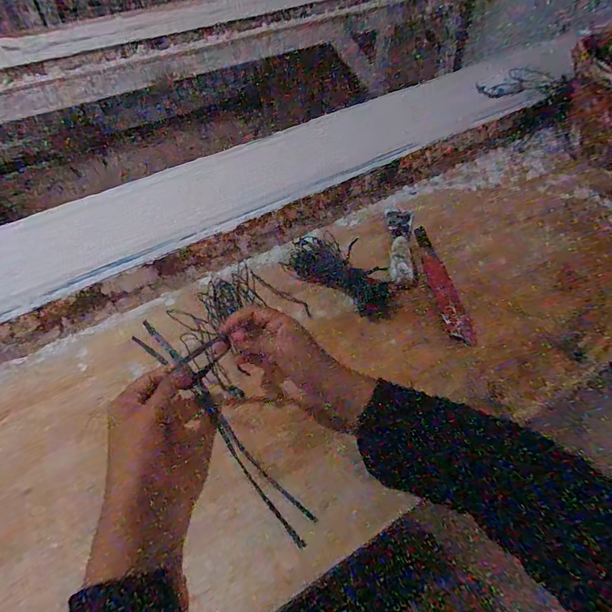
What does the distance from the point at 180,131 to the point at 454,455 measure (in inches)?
44.13

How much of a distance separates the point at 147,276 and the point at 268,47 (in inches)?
40.63

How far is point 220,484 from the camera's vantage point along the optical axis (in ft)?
1.266

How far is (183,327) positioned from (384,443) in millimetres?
272

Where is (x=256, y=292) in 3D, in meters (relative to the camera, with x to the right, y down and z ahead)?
(-0.068, -0.020, 0.537)

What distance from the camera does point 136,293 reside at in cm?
51.8

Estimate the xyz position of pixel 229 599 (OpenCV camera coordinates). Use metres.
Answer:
(-0.064, 0.239, 0.338)

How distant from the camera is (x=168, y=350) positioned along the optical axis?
475 millimetres

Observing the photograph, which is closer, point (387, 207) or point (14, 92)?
point (387, 207)

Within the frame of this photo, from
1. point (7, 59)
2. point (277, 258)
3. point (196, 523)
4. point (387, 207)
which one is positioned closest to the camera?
point (196, 523)

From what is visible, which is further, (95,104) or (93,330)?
(95,104)

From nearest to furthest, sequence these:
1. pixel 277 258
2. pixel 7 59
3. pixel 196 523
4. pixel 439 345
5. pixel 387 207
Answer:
pixel 196 523 → pixel 439 345 → pixel 277 258 → pixel 387 207 → pixel 7 59

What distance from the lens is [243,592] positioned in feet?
1.126

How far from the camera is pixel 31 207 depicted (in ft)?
3.786

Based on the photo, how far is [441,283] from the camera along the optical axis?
531mm

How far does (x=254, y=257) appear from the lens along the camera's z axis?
0.565 meters

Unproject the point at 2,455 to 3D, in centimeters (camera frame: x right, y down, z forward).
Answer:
(-30.8, 15.2, 39.0)

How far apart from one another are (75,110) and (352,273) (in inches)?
41.76

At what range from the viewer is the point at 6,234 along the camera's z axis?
1.782 feet

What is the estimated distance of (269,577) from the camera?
35.3 cm

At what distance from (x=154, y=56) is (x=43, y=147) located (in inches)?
16.95

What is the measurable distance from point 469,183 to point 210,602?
681 mm
